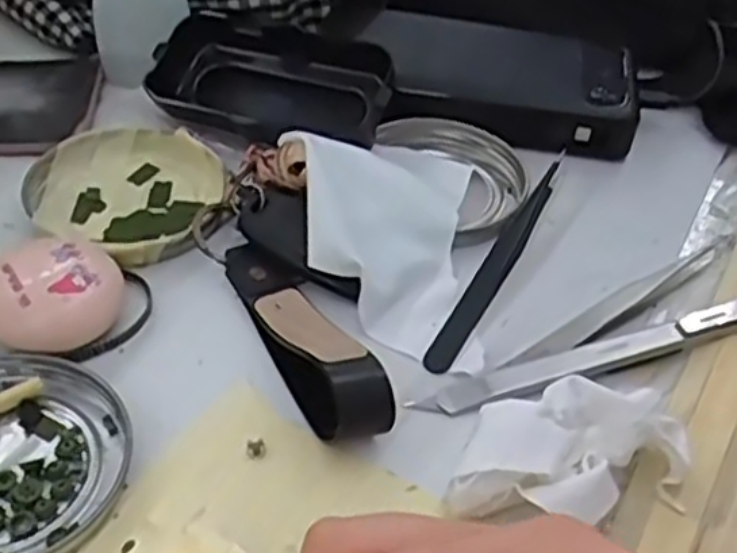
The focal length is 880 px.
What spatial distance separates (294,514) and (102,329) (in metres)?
0.094

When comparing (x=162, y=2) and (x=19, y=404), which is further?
(x=162, y=2)

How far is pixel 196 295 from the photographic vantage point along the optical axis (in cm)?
33.3

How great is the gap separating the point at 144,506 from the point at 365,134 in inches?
7.30

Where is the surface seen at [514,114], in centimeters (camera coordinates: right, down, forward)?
(6.7, -7.5, 40.8)

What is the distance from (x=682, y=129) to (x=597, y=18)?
0.320 ft

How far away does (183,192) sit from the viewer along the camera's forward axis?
37.9cm

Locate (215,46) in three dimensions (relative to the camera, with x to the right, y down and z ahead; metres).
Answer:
(-0.072, -0.108, 0.421)

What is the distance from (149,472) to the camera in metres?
0.278

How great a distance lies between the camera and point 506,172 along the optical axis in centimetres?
40.0

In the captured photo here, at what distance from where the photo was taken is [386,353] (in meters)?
0.319

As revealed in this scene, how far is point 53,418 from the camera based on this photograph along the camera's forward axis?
11.32 inches

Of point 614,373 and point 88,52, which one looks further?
point 88,52

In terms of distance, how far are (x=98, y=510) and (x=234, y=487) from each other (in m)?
0.041

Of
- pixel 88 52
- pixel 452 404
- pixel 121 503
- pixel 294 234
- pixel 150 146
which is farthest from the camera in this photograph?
pixel 88 52

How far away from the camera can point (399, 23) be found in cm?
44.8

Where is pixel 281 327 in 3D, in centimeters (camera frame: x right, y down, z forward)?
(-3.0, 1.8, 31.0)

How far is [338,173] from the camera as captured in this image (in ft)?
1.154

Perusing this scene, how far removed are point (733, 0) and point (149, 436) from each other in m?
0.399

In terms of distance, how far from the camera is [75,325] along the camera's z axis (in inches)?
11.68

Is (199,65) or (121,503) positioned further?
(199,65)

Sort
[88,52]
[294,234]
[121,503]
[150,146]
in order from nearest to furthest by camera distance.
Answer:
[121,503] → [294,234] → [150,146] → [88,52]

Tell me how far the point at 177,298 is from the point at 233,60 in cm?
14.0
